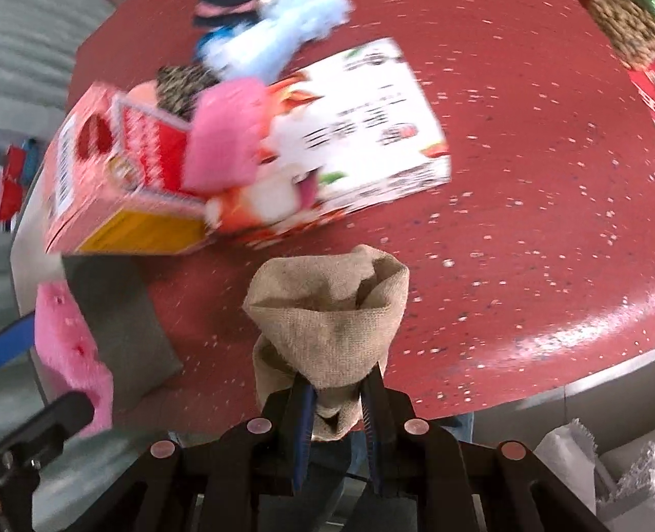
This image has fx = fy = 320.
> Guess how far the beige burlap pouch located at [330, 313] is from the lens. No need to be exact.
4 inches
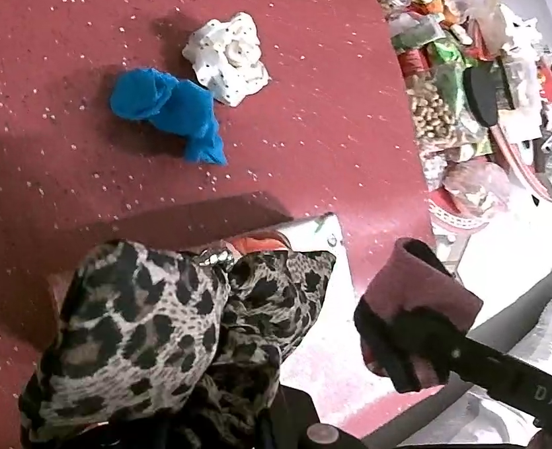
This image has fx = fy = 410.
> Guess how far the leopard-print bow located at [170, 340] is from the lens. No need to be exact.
3 inches
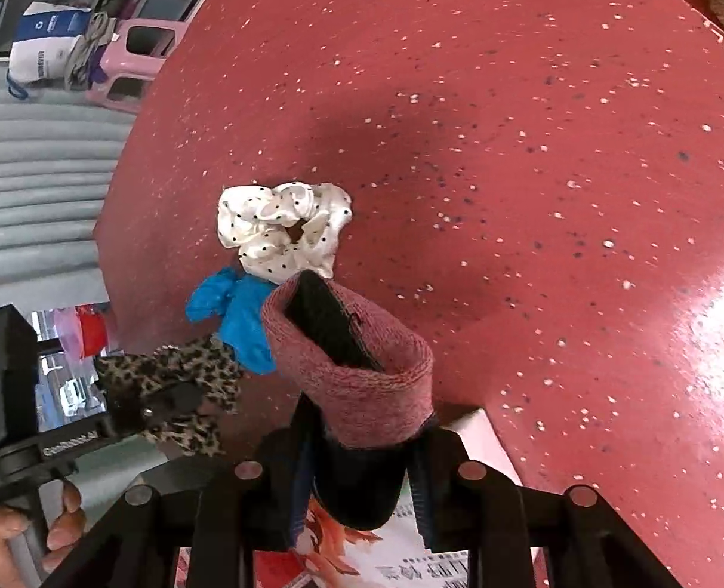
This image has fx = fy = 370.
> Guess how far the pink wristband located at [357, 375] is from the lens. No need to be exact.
3 inches
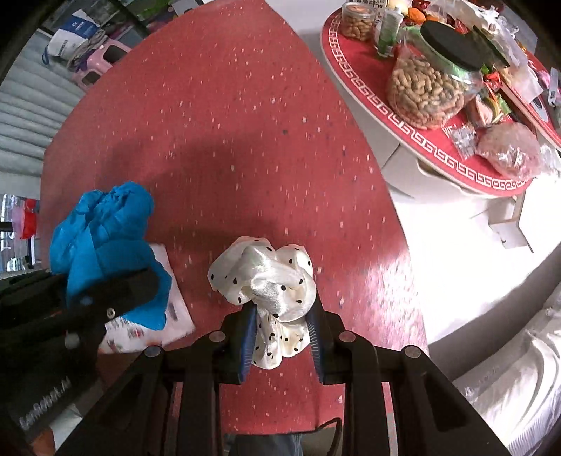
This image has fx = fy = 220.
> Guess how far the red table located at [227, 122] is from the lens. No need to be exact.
8 inches
